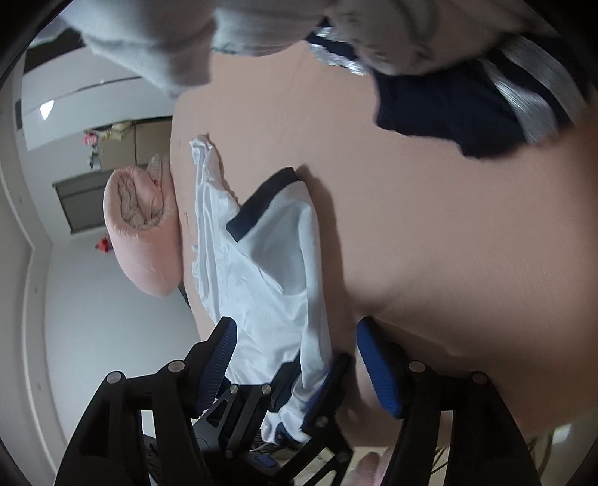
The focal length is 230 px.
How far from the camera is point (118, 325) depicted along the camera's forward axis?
1.728 meters

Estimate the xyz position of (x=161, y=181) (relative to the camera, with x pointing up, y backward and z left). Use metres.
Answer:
(0.405, -0.990, 0.705)

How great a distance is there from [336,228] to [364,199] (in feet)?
0.082

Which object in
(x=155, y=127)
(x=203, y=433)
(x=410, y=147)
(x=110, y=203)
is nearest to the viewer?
(x=410, y=147)

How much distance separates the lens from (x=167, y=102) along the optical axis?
3.995 feet

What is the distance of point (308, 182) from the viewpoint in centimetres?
13.3

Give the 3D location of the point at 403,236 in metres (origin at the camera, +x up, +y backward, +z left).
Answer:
(0.010, -0.089, -0.044)

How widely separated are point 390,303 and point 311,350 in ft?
0.177

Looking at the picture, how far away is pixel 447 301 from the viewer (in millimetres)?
75

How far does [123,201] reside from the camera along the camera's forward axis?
0.875 metres

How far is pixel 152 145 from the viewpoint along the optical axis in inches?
58.52

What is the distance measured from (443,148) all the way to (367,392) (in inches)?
5.66

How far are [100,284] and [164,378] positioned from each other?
2738 mm

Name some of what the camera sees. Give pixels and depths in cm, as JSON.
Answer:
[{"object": "bed", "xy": [430, 224], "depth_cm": 7.8}, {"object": "pink rolled pillow", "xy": [142, 231], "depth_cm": 82.1}]

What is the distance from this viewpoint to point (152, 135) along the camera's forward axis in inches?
55.54

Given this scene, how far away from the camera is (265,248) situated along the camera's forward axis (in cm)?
12.3

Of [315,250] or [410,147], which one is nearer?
[410,147]

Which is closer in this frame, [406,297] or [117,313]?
[406,297]
